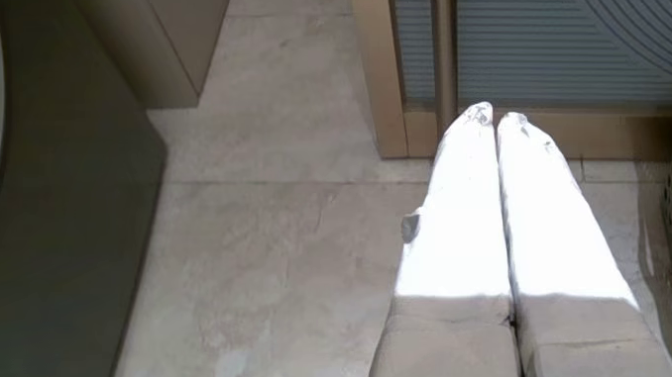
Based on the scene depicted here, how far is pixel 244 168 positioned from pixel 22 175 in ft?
1.205

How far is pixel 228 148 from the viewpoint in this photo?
101.4 cm

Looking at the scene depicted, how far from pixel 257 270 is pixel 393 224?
0.625 ft

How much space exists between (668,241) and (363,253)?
1.312 ft

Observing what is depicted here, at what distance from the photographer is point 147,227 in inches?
36.01

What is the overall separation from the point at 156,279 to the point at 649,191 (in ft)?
2.216

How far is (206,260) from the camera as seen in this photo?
2.918 ft

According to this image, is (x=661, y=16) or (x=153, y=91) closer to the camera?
(x=661, y=16)

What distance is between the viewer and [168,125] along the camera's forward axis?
105.0 cm

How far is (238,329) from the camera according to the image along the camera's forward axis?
2.729ft

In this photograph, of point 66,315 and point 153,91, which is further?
point 153,91

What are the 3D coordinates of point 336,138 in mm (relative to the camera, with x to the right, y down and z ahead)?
(2, -77, 990)

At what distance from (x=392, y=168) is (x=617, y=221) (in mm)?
327

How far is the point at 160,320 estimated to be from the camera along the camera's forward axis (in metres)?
0.849

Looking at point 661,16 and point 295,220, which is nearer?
point 661,16

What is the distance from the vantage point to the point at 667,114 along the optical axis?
0.786m

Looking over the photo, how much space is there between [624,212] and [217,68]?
688 mm

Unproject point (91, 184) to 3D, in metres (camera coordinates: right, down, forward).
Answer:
(-0.279, -0.005, 0.788)

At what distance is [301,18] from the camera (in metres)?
1.143

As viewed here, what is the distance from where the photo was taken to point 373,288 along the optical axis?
83.6cm

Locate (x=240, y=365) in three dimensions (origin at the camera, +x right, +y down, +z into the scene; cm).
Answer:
(-11.4, 21.7, 81.0)
